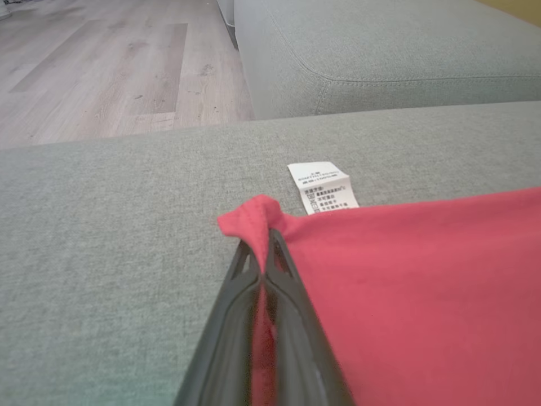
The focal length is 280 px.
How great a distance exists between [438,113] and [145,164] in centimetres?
23.2

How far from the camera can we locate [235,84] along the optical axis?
1151 millimetres

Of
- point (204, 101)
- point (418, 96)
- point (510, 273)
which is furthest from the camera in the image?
point (204, 101)

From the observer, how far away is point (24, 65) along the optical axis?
1.32 m

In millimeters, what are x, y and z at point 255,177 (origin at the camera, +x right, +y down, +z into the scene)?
(-9, -14, 163)

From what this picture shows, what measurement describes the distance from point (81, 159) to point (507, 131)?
1.016ft

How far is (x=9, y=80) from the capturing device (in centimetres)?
119.0

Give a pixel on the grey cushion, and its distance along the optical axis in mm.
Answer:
(41, 242), 129 mm

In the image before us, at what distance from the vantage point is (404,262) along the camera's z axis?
0.381ft

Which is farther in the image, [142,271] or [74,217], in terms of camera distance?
[74,217]

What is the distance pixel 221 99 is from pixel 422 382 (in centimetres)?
109.7

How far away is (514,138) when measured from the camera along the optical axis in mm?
197

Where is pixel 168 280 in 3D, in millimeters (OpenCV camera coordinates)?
(-43, 33, 113)

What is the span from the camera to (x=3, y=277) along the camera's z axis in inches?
4.52

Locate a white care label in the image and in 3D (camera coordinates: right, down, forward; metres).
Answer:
[323, 186], at (0.029, -0.008, 0.153)

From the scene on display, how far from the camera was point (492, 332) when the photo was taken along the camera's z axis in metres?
0.10

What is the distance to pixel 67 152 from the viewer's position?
19.6cm

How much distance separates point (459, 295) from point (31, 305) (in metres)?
0.17

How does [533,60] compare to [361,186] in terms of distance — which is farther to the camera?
[533,60]
